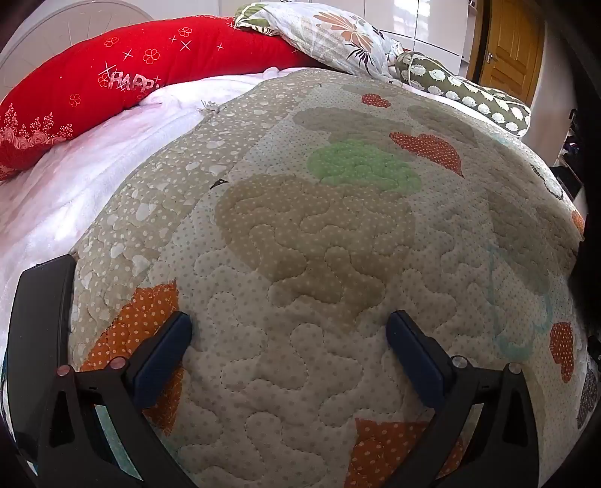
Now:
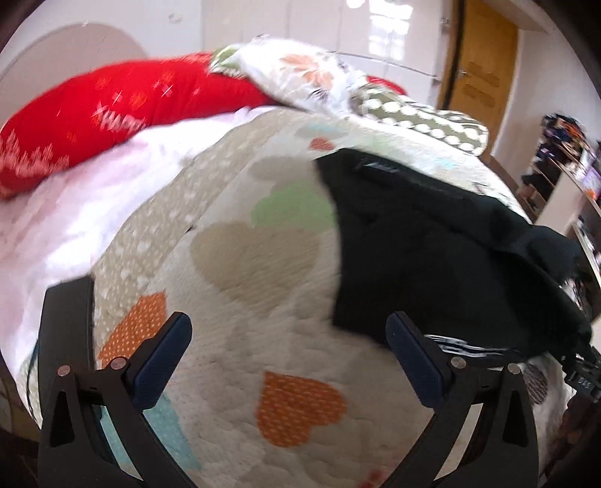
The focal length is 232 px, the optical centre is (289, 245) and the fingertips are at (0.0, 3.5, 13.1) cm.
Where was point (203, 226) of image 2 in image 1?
[236, 179]
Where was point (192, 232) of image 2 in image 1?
[219, 188]
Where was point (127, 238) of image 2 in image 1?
[125, 201]
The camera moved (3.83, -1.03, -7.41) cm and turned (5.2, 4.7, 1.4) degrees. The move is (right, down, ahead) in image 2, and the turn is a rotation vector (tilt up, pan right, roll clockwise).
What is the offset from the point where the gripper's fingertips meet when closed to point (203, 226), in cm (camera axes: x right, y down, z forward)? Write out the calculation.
Match in image 1: (236, 179)
Lens distortion: too large to triangulate
Depth by eye ~ 22.8 cm
Right of the camera ~ -8.9 cm
Down from the camera ~ -1.9 cm
Offset = (right, down, depth) - fingertips = (-8.9, -1.9, 22.8) - (0.0, 3.5, 13.1) = (-8.9, -5.4, 9.7) cm
Between the fingers? no
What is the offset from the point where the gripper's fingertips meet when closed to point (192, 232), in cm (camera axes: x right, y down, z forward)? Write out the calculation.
Match in image 1: (219, 188)
Lens distortion: too large to triangulate
Depth by eye ~ 22.1 cm
Right of the camera ~ -9.8 cm
Down from the camera ~ -1.3 cm
Offset = (right, down, depth) - fingertips = (-9.8, -1.3, 22.1) - (0.0, 3.5, 13.1) = (-9.8, -4.8, 9.0) cm
Between the fingers? no
